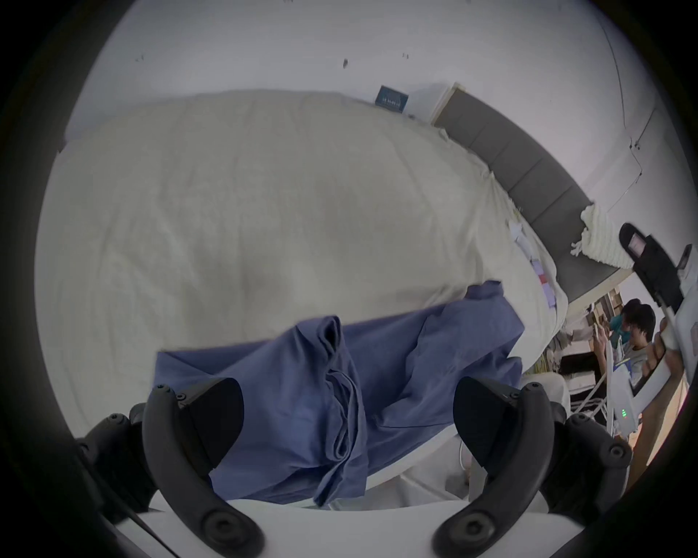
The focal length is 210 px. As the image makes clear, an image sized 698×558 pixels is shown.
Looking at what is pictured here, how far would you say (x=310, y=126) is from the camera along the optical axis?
409mm

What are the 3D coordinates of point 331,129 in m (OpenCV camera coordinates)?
(-0.048, -0.382, 0.433)

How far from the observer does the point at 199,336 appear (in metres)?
0.159

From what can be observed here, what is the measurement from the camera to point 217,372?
14.5cm

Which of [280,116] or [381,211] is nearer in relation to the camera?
[381,211]

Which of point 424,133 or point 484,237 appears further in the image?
point 424,133

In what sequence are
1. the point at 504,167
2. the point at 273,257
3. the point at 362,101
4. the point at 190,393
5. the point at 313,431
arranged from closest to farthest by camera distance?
the point at 190,393 < the point at 313,431 < the point at 273,257 < the point at 504,167 < the point at 362,101

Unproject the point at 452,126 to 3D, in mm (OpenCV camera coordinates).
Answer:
(530, -789, 785)

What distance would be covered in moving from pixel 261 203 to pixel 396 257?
8.07 inches

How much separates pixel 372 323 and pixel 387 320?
0.020 m

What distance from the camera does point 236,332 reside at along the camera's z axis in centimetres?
17.6

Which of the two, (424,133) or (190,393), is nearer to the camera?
(190,393)

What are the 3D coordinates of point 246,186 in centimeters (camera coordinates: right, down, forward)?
(-15.2, -13.7, 25.9)

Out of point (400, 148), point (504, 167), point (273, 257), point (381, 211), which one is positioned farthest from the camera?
point (504, 167)

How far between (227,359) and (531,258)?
78.4 cm

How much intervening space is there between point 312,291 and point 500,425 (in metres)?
0.204

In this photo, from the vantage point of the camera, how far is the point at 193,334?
158mm

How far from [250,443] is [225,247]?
0.203m

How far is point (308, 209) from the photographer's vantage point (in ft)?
0.909

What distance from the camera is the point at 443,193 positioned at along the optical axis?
1.444 ft

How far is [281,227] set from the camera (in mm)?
248

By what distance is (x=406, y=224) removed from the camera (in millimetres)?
337

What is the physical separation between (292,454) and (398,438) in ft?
0.352
